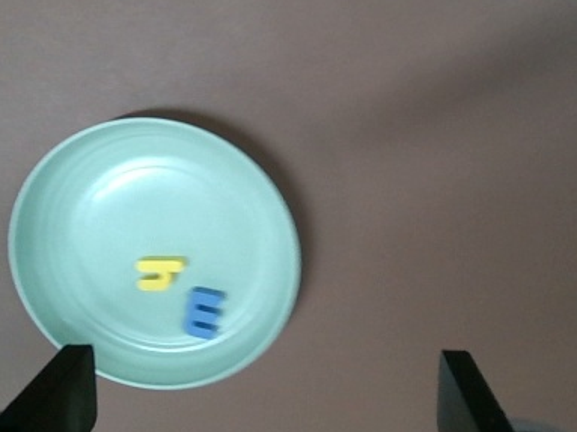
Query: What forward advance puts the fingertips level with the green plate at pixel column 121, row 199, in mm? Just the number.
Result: 249
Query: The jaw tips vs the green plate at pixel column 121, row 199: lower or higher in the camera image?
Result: lower
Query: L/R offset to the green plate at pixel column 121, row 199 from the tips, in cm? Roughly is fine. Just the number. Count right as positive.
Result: -12
